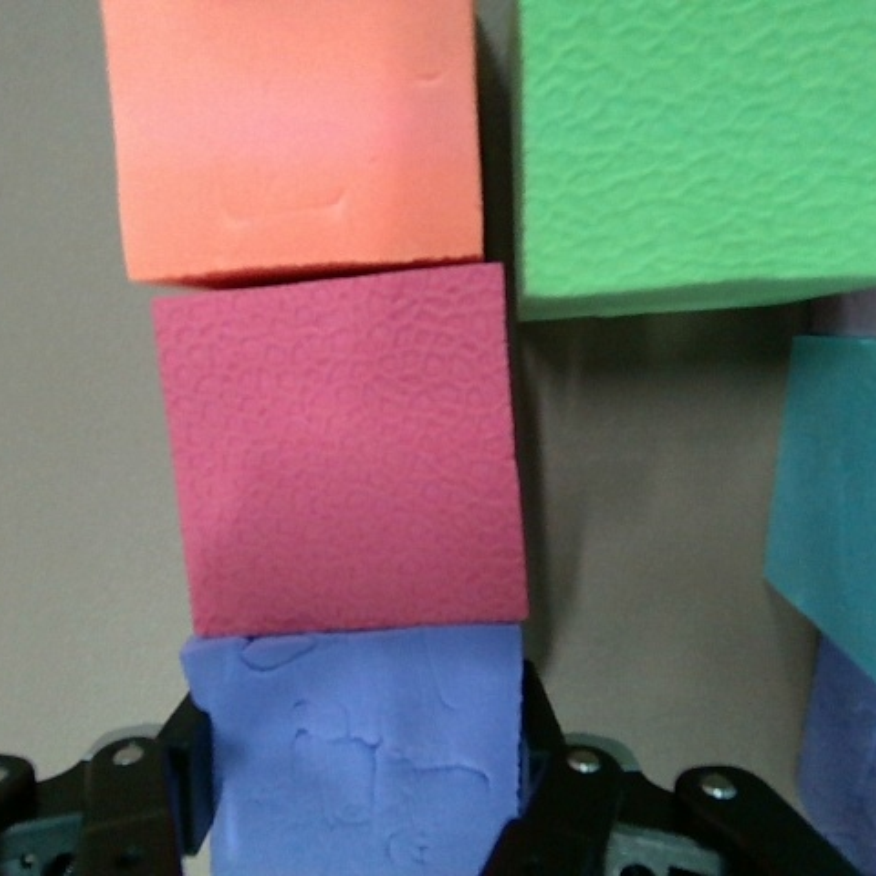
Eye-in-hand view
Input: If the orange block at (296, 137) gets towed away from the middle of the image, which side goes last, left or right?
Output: right
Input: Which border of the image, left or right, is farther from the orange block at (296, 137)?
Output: right
